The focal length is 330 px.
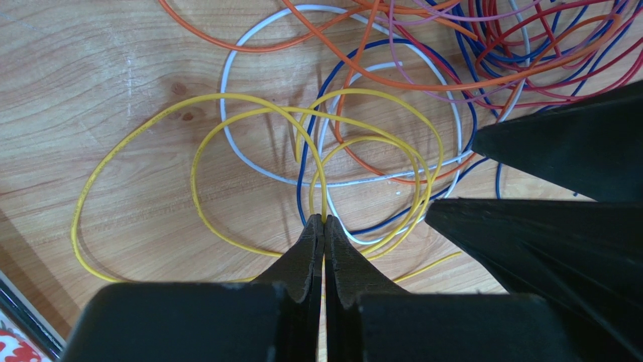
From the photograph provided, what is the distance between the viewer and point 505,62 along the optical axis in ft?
0.545

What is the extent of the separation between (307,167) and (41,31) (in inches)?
4.25

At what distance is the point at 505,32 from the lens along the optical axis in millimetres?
157

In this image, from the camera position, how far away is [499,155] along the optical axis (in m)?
0.152

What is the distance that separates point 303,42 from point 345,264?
0.093 metres

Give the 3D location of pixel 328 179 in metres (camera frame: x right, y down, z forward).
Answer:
(0.001, -0.002, 0.167)

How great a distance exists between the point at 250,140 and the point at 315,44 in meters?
0.049

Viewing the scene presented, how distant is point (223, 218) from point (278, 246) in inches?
1.35

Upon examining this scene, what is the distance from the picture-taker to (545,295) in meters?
0.105

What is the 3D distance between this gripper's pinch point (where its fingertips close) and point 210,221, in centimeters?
5.5

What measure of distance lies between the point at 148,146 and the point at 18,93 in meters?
0.042

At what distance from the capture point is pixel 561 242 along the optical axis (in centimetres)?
8.6

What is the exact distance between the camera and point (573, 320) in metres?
0.100

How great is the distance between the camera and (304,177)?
0.162 meters

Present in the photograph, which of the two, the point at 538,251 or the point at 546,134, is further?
the point at 546,134

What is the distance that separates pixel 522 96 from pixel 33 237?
0.248 m

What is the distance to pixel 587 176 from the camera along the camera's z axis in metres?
0.134

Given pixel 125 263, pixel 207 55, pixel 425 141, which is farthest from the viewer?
pixel 425 141

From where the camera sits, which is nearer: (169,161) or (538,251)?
(538,251)

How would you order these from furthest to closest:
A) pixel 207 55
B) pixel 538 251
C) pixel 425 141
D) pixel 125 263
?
1. pixel 425 141
2. pixel 125 263
3. pixel 207 55
4. pixel 538 251

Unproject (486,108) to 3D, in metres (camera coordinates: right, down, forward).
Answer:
(0.089, -0.042, 0.180)

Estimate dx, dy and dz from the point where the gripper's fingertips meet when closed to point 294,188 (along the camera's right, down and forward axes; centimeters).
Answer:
(-1.5, -1.7, 1.3)

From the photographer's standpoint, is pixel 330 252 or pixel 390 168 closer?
pixel 330 252

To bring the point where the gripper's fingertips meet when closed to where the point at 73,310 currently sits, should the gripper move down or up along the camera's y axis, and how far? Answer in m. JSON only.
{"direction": "down", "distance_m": 0.041}

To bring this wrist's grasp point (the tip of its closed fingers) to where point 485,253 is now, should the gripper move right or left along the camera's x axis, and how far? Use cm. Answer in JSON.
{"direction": "right", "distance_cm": 5.9}

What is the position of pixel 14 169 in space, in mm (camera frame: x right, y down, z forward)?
(-115, -5, 119)

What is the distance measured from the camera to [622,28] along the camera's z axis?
0.185 meters
